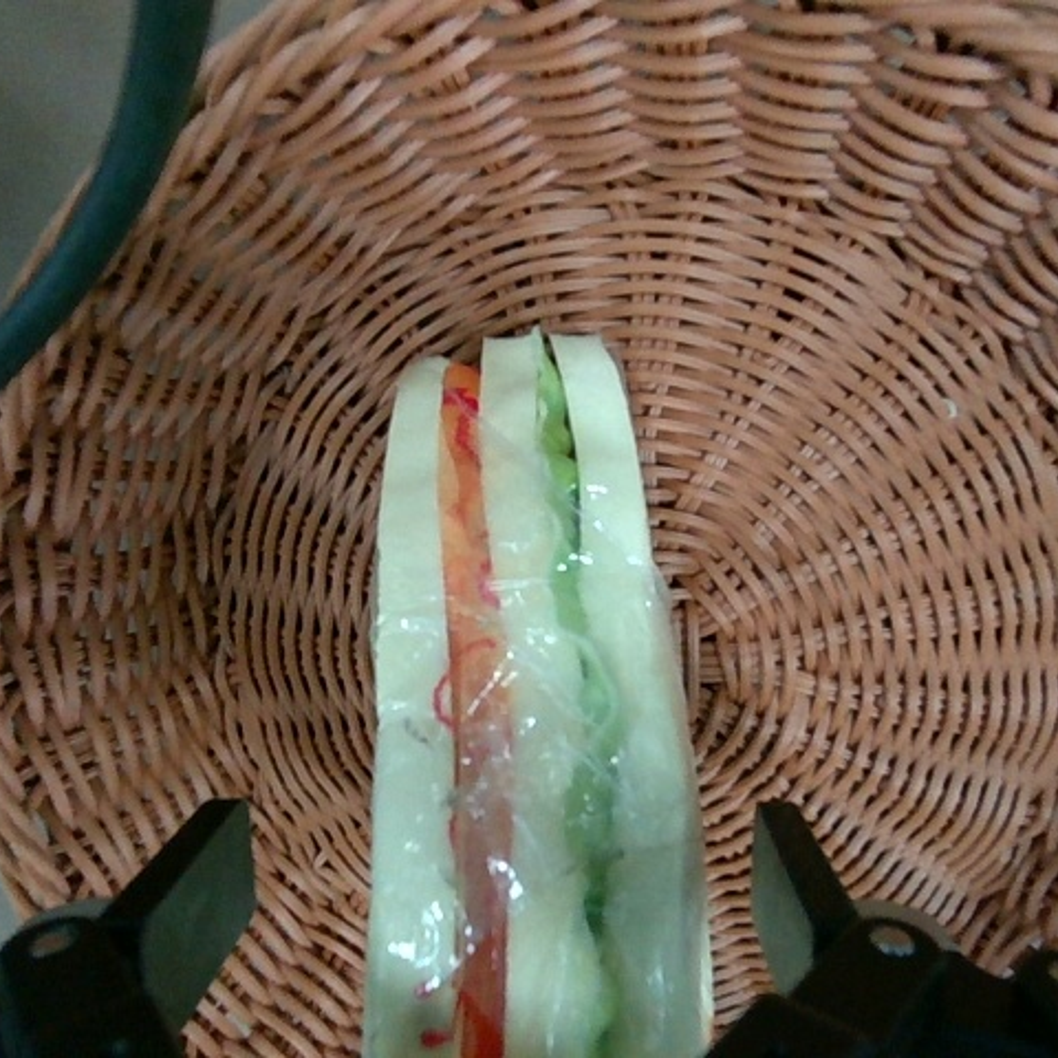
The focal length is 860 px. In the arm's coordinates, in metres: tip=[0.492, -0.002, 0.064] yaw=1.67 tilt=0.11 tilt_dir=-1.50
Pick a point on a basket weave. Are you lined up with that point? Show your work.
Basket weave: at (920, 508)
Where the gripper would land: (509, 814)
Offset right in the image ≈ 0.087 m
Offset up in the image ≈ 0.054 m
Image right, in the arm's axes = (cos(yaw), sin(yaw)) = (cos(1.67), sin(1.67)) = (-0.099, 0.995)
Image up, in the arm's axes = (-sin(yaw), cos(yaw)) = (-0.995, -0.099)
Move = offset right × image right + offset up × image up = 0.087 × (-0.099, 0.995) + 0.054 × (-0.995, -0.099) = (-0.062, 0.081) m
New position = tip + move = (0.492, -0.002) + (-0.062, 0.081) = (0.430, 0.079) m
Distance to move = √((-0.062)² + 0.081²) = 0.102 m
Lined up (within 0.02 m)? 0.102 ≥ 0.02, so no
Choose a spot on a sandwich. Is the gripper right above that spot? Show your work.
Sandwich: at (534, 750)
Where the gripper would land: (509, 814)
Offset right in the image ≈ 0.010 m
Offset up in the image ≈ 0.026 m
Image right, in the arm's axes = (cos(yaw), sin(yaw)) = (cos(1.67), sin(1.67)) = (-0.099, 0.995)
Image up, in the arm's axes = (-sin(yaw), cos(yaw)) = (-0.995, -0.099)
Move = offset right × image right + offset up × image up = 0.010 × (-0.099, 0.995) + 0.026 × (-0.995, -0.099) = (-0.027, 0.007) m
New position = tip + move = (0.492, -0.002) + (-0.027, 0.007) = (0.465, 0.005) m
Distance to move = √((-0.027)² + 0.007²) = 0.028 m
Lined up (within 0.02 m)? 0.028 ≥ 0.02, so no
